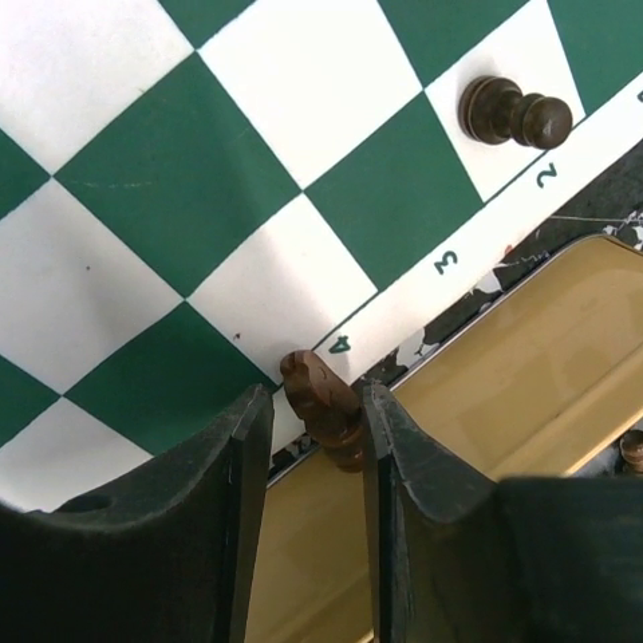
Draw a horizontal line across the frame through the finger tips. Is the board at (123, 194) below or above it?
above

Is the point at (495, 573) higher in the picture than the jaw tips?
no

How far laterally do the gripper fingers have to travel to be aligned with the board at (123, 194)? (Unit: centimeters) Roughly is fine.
left 4 centimeters

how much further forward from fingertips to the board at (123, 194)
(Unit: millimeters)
approx. 15 millimeters

